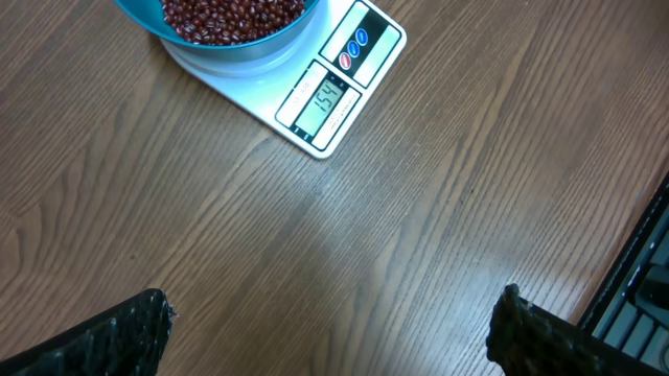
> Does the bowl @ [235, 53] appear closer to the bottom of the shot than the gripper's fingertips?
no
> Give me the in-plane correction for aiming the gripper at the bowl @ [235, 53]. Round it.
left 3 inches and up 2 inches
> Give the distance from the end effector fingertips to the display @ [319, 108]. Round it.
roughly 10 inches
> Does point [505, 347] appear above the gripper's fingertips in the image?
no
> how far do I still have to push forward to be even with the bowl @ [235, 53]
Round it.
roughly 7 inches
